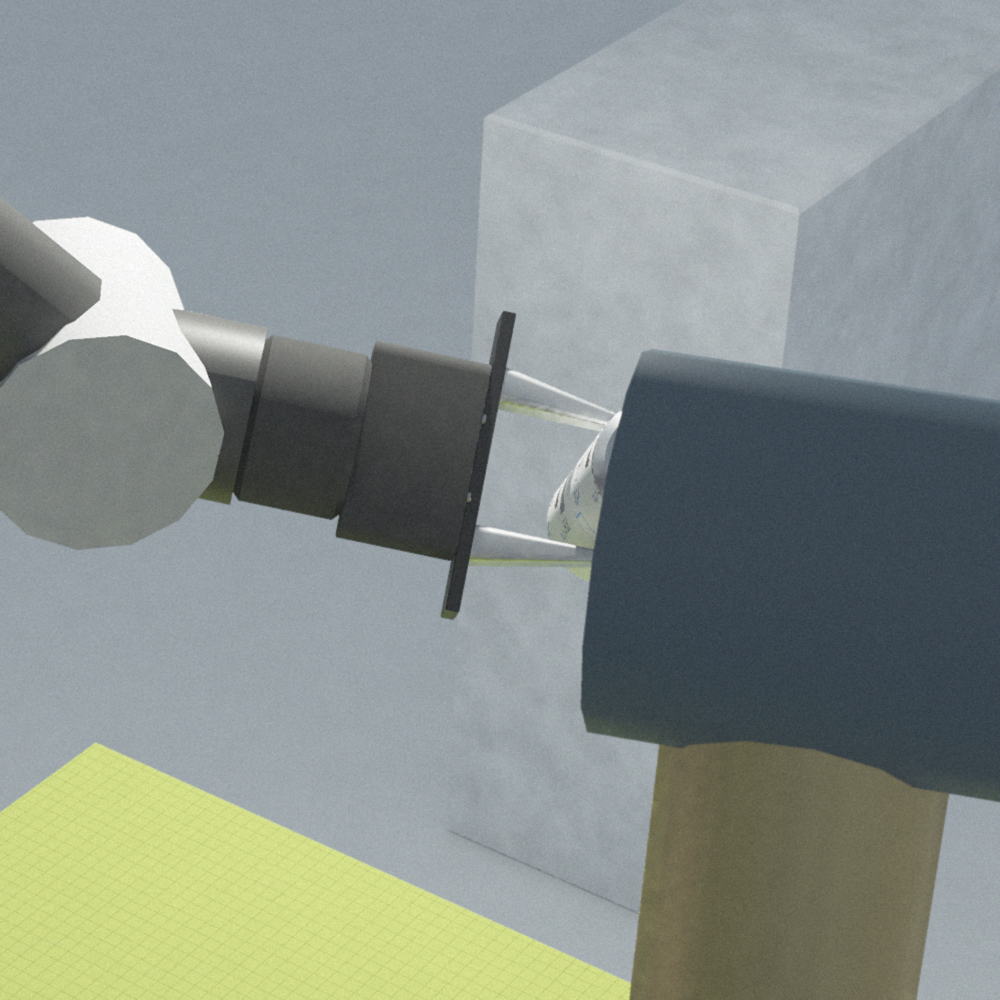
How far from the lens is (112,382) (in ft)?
3.83

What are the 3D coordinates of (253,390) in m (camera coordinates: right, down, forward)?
(-0.100, -0.044, 1.193)

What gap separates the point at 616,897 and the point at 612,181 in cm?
75.4

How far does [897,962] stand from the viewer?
68.1 centimetres

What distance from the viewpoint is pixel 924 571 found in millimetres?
625

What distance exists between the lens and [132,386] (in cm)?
116.9

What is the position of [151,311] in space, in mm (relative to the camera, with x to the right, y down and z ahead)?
(-140, -76, 1190)

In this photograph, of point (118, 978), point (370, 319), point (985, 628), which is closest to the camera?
point (985, 628)

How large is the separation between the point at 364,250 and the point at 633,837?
1476 millimetres

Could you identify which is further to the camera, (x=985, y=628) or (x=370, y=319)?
(x=370, y=319)

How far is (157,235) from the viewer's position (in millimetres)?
4134

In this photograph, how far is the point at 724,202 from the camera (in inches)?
98.01

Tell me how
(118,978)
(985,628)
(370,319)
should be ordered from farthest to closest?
(370,319), (118,978), (985,628)

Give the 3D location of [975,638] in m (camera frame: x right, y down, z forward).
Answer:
(0.100, 0.029, 0.623)

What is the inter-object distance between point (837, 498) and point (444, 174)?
3761 millimetres

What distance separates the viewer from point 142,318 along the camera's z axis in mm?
1179

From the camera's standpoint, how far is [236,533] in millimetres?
3465

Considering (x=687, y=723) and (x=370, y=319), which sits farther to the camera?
(x=370, y=319)

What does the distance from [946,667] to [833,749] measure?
0.115ft

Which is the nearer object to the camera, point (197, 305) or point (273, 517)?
point (273, 517)

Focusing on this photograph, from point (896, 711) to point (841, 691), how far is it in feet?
0.04

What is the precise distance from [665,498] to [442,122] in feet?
12.89

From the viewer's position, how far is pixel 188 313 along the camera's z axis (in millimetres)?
1214
